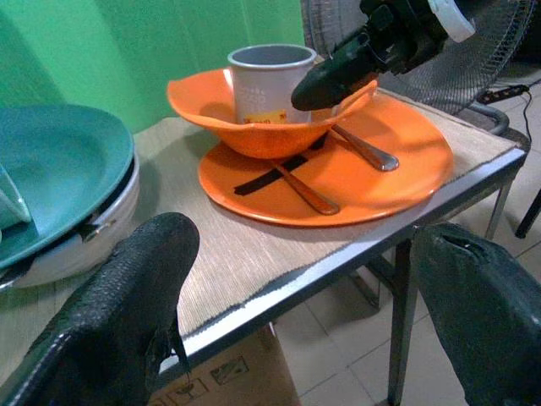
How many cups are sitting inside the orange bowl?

One

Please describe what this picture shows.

A robot's black gripper fingers are near a table holding an orange plate with cutlery, an orange bowl with a light-coloured cup in it, and a teal dish, with another black gripper reaching in from the upper right.

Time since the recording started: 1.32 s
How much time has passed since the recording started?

1.32 s

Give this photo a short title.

Robot grippers at a table of dishes

How far off is point x=366, y=62 from whoever took this picture? In mm, please. Spell it out.

two hundred thirteen millimetres

